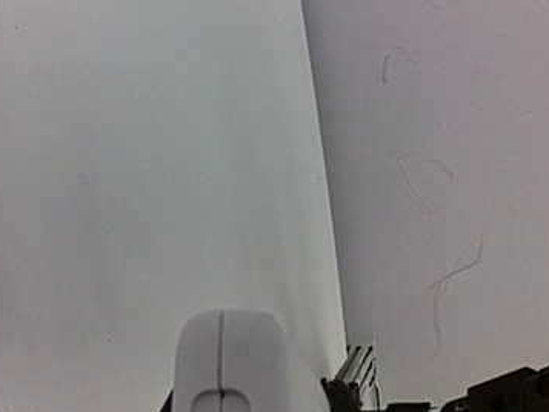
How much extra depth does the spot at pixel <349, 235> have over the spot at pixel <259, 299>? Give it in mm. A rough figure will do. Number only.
302
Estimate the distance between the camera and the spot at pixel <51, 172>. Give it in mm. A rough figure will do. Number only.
279
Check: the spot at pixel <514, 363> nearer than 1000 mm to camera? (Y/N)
Y
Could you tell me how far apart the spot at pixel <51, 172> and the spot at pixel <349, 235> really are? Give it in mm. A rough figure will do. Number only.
606
